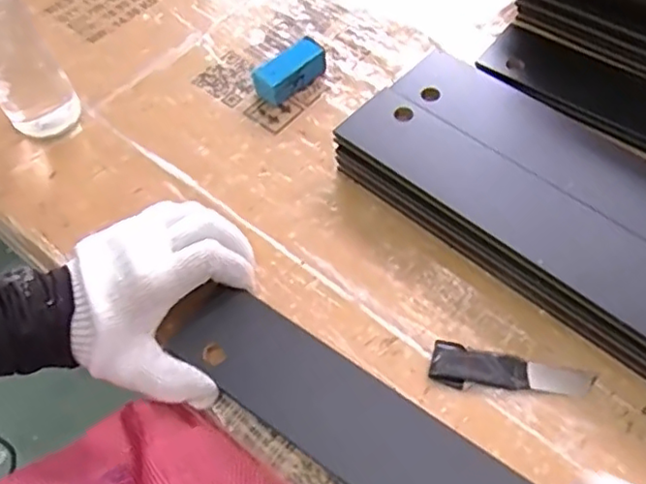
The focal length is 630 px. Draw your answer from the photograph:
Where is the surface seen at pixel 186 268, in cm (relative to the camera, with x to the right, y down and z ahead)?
(-8.5, 1.7, 39.4)

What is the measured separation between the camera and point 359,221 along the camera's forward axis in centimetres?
46.7

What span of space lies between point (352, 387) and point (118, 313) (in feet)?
0.617

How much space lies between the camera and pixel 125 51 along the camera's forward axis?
575 millimetres

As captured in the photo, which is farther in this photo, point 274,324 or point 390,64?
point 390,64

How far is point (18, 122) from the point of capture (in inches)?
20.24

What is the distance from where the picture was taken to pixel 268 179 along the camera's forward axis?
489 mm

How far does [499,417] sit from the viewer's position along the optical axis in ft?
1.258

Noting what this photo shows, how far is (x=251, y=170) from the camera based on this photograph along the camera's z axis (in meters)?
0.491

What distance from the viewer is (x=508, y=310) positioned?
16.56 inches

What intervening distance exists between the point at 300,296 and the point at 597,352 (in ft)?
0.647

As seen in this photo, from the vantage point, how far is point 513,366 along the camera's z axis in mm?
400

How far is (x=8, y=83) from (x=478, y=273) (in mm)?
382

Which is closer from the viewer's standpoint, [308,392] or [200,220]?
[200,220]

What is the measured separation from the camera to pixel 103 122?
1.709 ft

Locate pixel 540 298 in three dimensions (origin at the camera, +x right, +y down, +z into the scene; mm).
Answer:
(148, 38, 425)

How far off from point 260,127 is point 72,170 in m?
0.151

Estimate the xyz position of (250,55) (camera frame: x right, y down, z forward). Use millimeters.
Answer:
(-63, -162, 550)

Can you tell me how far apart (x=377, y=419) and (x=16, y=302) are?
0.271 m

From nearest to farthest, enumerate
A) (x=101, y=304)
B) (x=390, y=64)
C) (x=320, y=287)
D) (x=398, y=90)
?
(x=101, y=304) → (x=320, y=287) → (x=398, y=90) → (x=390, y=64)

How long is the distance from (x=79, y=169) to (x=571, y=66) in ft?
1.433

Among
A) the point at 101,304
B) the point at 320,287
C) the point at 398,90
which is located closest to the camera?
the point at 101,304
